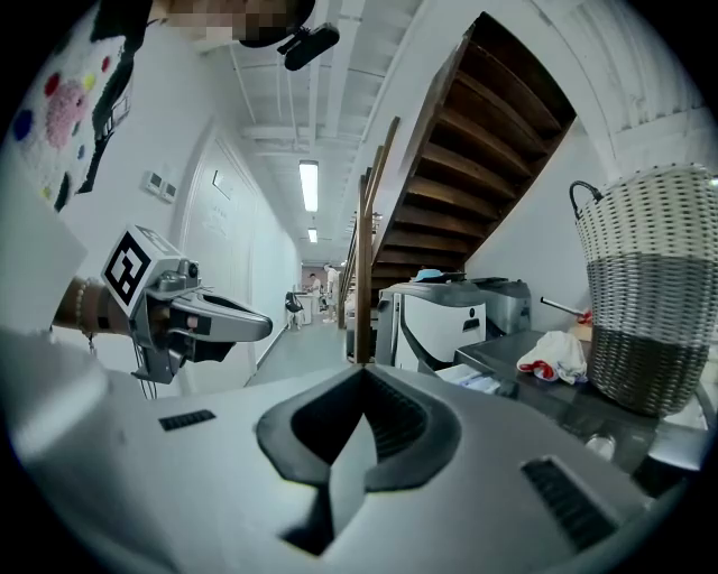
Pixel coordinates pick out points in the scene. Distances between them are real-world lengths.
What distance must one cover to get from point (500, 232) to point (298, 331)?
373.9 centimetres

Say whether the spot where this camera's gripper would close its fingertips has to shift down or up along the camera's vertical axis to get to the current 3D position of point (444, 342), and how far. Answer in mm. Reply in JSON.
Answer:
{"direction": "down", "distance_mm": 265}

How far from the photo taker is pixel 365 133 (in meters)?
1.230

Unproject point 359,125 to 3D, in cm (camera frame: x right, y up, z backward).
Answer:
(-5.4, 143.1, -122.8)

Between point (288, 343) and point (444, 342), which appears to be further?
point (288, 343)

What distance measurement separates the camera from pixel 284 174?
2.034 m

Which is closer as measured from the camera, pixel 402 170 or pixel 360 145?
pixel 402 170

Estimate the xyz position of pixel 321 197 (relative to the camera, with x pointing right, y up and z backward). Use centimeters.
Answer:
(-79.7, 149.4, -283.5)

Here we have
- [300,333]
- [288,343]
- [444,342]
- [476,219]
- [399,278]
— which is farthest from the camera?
[300,333]

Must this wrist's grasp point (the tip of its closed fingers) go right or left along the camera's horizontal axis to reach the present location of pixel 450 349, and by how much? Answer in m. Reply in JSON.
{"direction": "right", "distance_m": 0.445}

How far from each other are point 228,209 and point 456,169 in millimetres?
1827

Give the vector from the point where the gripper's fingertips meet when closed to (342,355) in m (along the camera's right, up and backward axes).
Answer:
(-0.318, -1.043, -2.187)

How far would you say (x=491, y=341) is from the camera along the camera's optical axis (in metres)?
0.554

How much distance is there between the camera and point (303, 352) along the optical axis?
231.5 cm

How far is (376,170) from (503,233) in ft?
4.980

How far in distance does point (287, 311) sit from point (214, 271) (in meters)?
2.628

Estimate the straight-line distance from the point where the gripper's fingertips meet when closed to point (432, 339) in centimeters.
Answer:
82.0

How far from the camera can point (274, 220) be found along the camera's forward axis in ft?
7.778

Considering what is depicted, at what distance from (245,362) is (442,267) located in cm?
255.0

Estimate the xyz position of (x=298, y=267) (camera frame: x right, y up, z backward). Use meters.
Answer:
(-1.583, 0.303, -3.861)

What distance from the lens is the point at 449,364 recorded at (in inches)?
30.41

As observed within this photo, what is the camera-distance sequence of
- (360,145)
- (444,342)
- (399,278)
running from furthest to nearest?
(399,278)
(360,145)
(444,342)

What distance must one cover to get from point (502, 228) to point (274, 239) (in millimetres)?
3114

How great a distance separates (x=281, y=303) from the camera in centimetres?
295.8

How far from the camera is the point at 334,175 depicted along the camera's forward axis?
86.78 inches

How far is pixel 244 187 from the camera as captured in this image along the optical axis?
4.206 ft
